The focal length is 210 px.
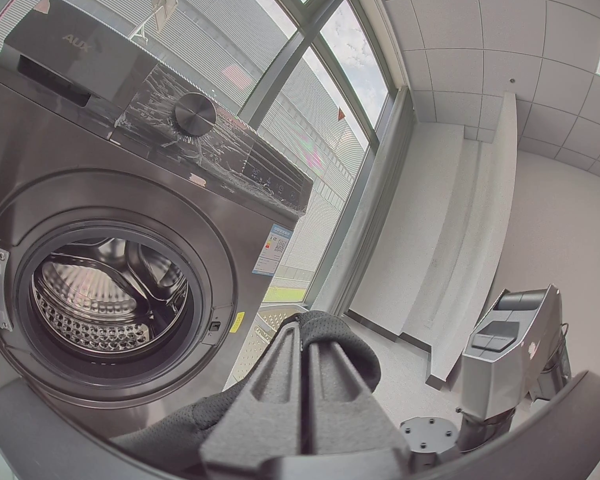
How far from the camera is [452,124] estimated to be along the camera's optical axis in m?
2.104

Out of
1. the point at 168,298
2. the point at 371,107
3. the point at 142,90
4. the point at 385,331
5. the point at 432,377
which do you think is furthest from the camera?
the point at 385,331

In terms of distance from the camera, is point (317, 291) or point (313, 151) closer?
point (313, 151)

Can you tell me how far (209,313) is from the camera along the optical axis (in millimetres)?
373

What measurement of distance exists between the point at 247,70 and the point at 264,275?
1.138m

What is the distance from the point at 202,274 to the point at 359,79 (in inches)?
82.10

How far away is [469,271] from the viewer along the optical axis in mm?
1930

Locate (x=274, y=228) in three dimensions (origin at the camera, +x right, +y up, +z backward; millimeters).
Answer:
(-51, 23, -409)

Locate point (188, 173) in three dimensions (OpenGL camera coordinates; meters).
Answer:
(-0.155, 0.088, -0.251)

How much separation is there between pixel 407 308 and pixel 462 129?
2415mm

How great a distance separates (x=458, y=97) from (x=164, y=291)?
308.1 cm

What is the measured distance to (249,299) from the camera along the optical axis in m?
0.427

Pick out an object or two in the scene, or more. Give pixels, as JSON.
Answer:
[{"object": "drum", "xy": [107, 294]}]

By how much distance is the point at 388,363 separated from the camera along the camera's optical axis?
1.486m

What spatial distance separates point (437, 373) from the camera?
1.294 metres

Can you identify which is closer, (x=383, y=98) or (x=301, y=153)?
(x=301, y=153)

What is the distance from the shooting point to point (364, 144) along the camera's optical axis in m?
1.998

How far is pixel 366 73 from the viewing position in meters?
1.565
